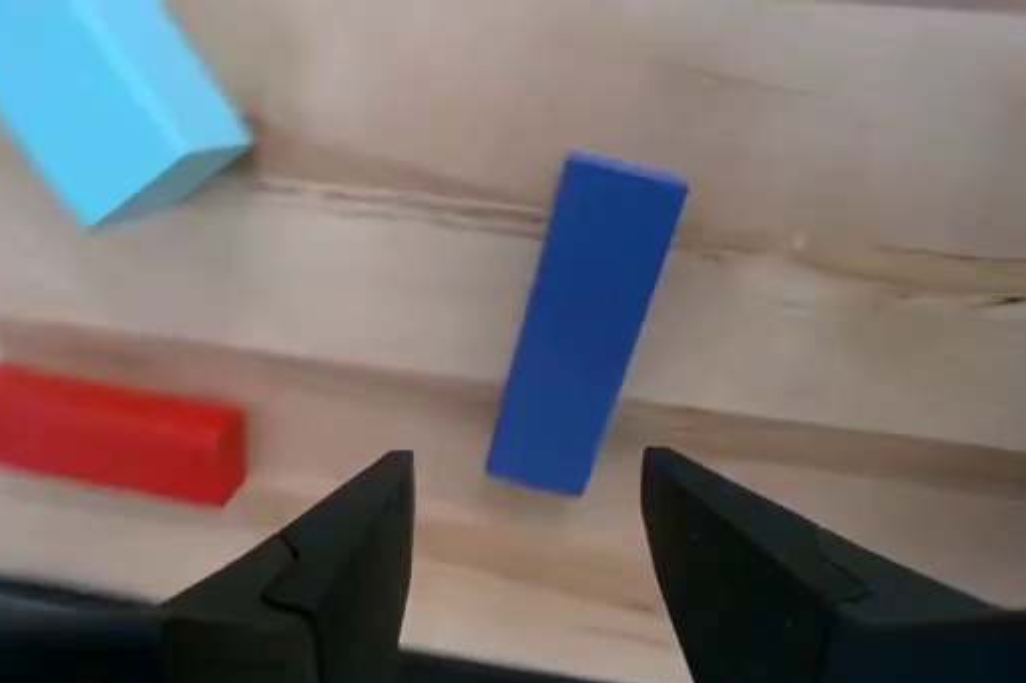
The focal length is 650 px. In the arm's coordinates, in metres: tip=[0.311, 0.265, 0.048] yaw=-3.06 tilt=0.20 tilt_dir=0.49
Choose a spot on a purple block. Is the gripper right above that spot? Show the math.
Purple block: at (587, 322)
Spot straight below the gripper: (559, 355)
Gap right in the image ≈ 0.006 m
Gap up in the image ≈ 0.009 m
Image right, in the arm's axes = (cos(yaw), sin(yaw)) = (cos(-3.06), sin(-3.06)) = (-0.997, -0.082)
Image up, in the arm's axes = (-sin(yaw), cos(yaw)) = (0.082, -0.997)
Move = gap right × image right + gap up × image up = 0.006 × (-0.997, -0.082) + 0.009 × (0.082, -0.997) = (-0.005, -0.009) m
Target = tip + move = (0.311, 0.265) + (-0.005, -0.009) = (0.306, 0.256) m
Length of the move = √((-0.005)² + (-0.009)²) = 0.010 m
Lined up (within 0.02 m)? 0.010 < 0.02, so yes
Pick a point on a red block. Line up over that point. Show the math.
Red block: at (101, 434)
Spot straight below the gripper: (559, 355)
Gap right in the image ≈ -0.118 m
Gap up in the image ≈ -0.027 m
Image right, in the arm's axes = (cos(yaw), sin(yaw)) = (cos(-3.06), sin(-3.06)) = (-0.997, -0.082)
Image up, in the arm's axes = (-sin(yaw), cos(yaw)) = (0.082, -0.997)
Move = gap right × image right + gap up × image up = -0.118 × (-0.997, -0.082) + (-0.027) × (0.082, -0.997) = (0.115, 0.037) m
Target = tip + move = (0.311, 0.265) + (0.115, 0.037) = (0.426, 0.302) m
Length of the move = √(0.115² + 0.037²) = 0.121 m
Already lined up (within 0.02 m)? 0.121 ≥ 0.02, so no
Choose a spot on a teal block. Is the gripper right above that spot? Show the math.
Teal block: at (81, 101)
Spot straight below the gripper: (559, 355)
Gap right in the image ≈ -0.091 m
Gap up in the image ≈ 0.057 m
Image right, in the arm's axes = (cos(yaw), sin(yaw)) = (cos(-3.06), sin(-3.06)) = (-0.997, -0.082)
Image up, in the arm's axes = (-sin(yaw), cos(yaw)) = (0.082, -0.997)
Move = gap right × image right + gap up × image up = -0.091 × (-0.997, -0.082) + 0.057 × (0.082, -0.997) = (0.095, -0.049) m
Target = tip + move = (0.311, 0.265) + (0.095, -0.049) = (0.406, 0.216) m
Length of the move = √(0.095² + (-0.049)²) = 0.107 m
Lined up (within 0.02 m)? 0.107 ≥ 0.02, so no
